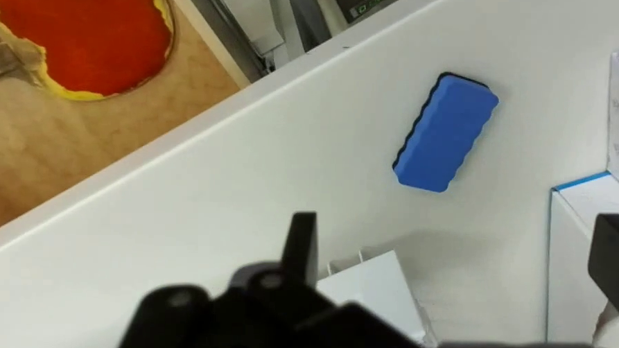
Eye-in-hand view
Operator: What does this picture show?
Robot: A robot's black gripper is above a white surface holding a few objects, with a wooden surface at the upper left.
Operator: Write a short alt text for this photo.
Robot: View past a dark gripper onto a pale surface with several items on it.
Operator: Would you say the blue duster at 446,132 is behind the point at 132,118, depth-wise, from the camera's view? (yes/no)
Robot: no
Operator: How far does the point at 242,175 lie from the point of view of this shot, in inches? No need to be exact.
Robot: 18
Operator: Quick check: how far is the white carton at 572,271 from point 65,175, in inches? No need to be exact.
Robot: 23
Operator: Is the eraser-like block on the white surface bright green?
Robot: No, it's blue with a dark underside.
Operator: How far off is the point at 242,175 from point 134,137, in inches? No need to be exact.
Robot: 8
